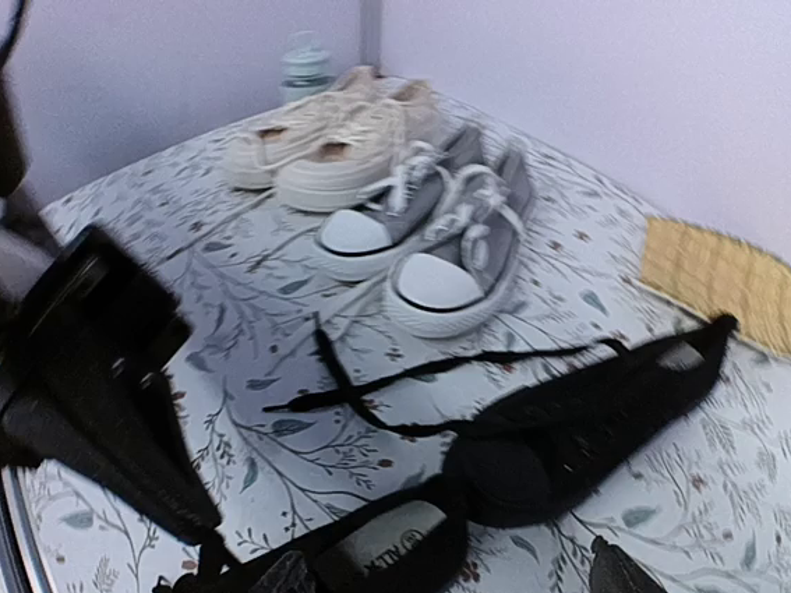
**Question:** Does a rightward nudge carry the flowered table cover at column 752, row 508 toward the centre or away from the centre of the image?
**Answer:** Away from the centre.

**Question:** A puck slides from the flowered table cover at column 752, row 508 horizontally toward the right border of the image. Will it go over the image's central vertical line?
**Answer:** No.

